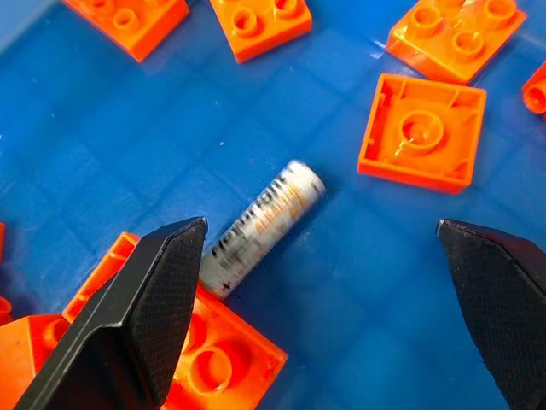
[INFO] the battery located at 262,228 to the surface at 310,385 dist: 2.0in
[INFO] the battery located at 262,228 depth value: 4.2in
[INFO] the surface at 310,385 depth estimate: 4.1in
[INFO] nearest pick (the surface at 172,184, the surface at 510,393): The surface at 510,393
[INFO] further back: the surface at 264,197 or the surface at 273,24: The surface at 273,24
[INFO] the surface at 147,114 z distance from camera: 5.7in
